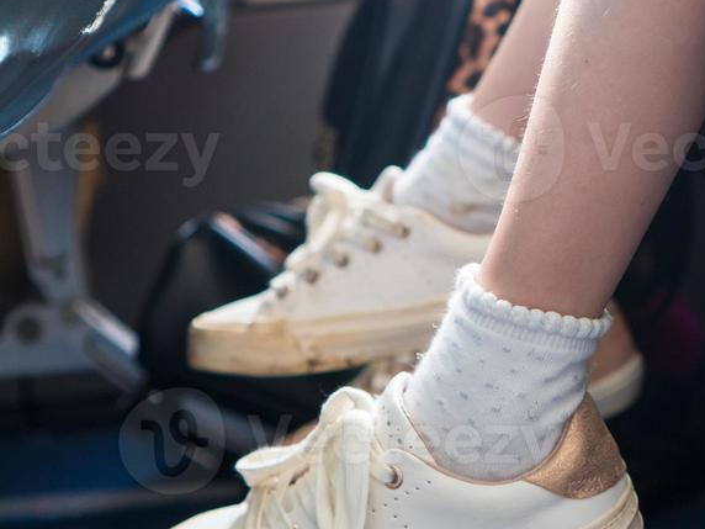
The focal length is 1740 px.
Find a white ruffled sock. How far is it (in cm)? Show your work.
Location: (499, 382)
Opposite edges: (440, 464), (549, 313)
Apparent size = sqrt((549 - 440)^2 + (464 - 313)^2) = 186 px
True size: about 7.3 cm
Depth = focal length * true size / apparent size = 1740 * 7.3 / 186 = 68.3 cm
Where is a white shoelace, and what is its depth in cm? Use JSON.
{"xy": [318, 477], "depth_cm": 70.9}
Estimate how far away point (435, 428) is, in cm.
70.2
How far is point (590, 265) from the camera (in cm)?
67.4
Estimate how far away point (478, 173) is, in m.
0.82
